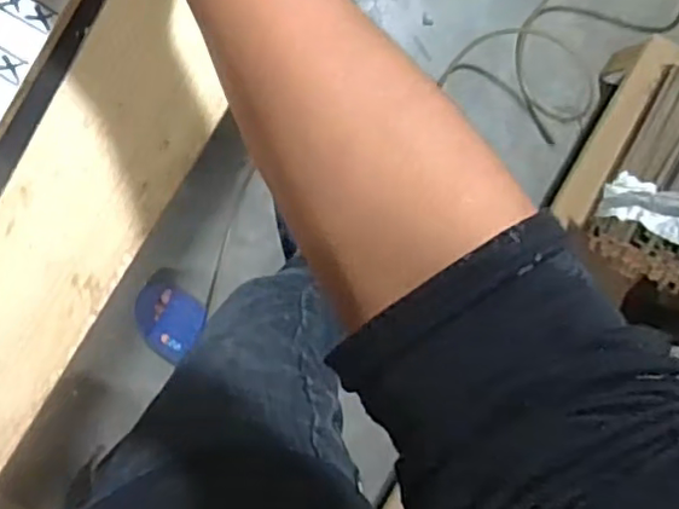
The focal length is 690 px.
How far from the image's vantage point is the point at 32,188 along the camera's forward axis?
369 millimetres

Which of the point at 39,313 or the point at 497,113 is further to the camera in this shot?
the point at 497,113

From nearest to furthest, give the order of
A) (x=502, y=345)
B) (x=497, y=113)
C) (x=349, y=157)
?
1. (x=502, y=345)
2. (x=349, y=157)
3. (x=497, y=113)

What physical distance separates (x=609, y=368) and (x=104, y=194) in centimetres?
27.8

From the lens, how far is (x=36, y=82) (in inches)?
14.07

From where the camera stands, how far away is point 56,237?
375 millimetres

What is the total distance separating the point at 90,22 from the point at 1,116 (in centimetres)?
7.3

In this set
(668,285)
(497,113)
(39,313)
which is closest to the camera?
(39,313)

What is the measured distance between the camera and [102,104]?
0.369 meters

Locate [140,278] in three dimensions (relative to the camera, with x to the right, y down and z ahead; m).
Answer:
(-0.336, 0.040, 1.133)

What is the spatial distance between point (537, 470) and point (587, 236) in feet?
3.289

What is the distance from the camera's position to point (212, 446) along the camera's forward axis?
48.0 cm

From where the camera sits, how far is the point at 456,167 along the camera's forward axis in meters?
0.214

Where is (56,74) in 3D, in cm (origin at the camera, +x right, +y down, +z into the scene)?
(-16.0, -10.2, 36.0)

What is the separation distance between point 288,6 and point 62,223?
0.213 m

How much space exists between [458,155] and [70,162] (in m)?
0.244

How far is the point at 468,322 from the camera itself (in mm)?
205

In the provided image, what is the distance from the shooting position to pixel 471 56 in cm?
120.1

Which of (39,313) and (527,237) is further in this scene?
(39,313)

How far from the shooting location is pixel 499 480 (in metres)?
0.182

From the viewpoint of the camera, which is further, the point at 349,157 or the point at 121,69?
the point at 121,69

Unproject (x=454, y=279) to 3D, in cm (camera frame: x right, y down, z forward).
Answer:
(3.1, 0.6, 20.7)
